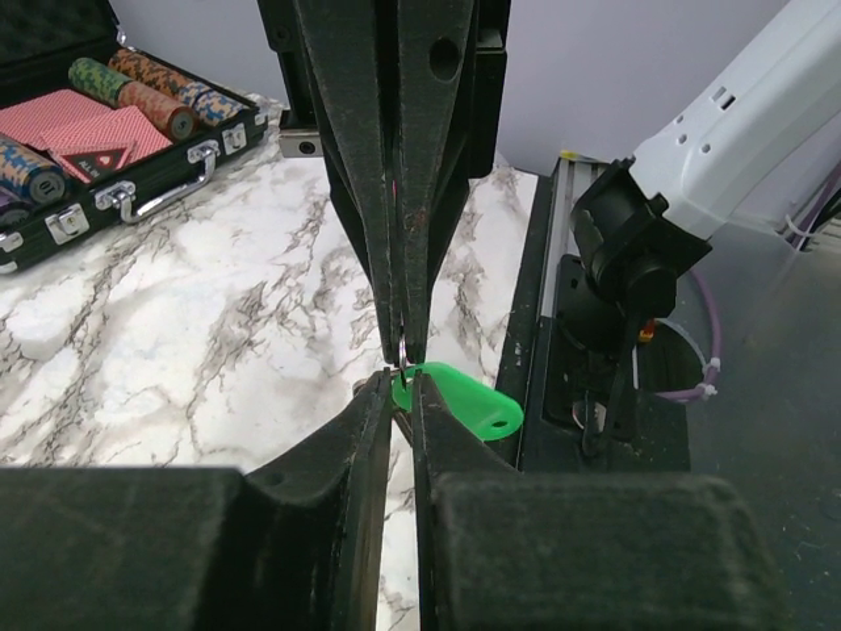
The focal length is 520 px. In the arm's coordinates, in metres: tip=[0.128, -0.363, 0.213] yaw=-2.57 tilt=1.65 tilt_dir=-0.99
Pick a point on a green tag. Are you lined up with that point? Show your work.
Green tag: at (492, 414)
Where the gripper would land if it went straight down: (358, 595)
Offset right in the picture ≈ 0.030 m
Offset up in the picture ≈ 0.002 m
Picture right, in the arm's axes = (cos(yaw), sin(yaw)) = (cos(-2.57), sin(-2.57)) = (-0.841, -0.541)
Picture up, in the arm's axes = (-sin(yaw), cos(yaw)) = (0.541, -0.841)
Move = offset right × picture right + offset up × picture up = 0.030 × (-0.841, -0.541) + 0.002 × (0.541, -0.841) = (-0.024, -0.018) m
Target = tip + move = (0.128, -0.363) + (-0.024, -0.018) = (0.104, -0.381) m
Length of the move = √((-0.024)² + (-0.018)²) = 0.030 m
Lined up (within 0.02 m)? 0.030 ≥ 0.02, so no
